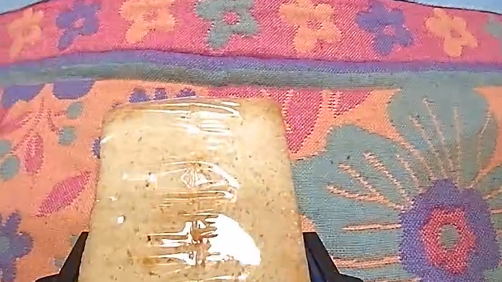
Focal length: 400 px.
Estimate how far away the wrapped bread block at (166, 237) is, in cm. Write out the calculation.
True size ≈ 5.3 cm
Opposite edges: (88, 237), (302, 237)
Size in the image = 302 - 88 = 214 px
Depth = focal length × true size / size in the image = 400 × 5.3 / 214 = 9.9 cm
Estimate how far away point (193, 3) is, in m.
0.179
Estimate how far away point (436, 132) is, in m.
0.139
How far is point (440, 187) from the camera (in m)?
0.125
